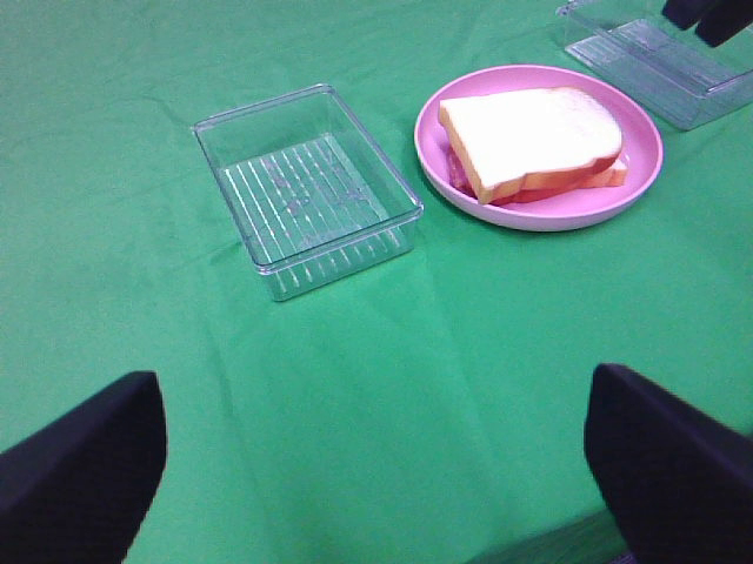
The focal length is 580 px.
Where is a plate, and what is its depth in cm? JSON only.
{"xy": [579, 208], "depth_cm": 48.4}
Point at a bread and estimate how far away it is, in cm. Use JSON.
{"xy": [530, 140], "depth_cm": 49.1}
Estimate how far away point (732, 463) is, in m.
0.080
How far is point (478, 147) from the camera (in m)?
0.481
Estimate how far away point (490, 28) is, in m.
0.689
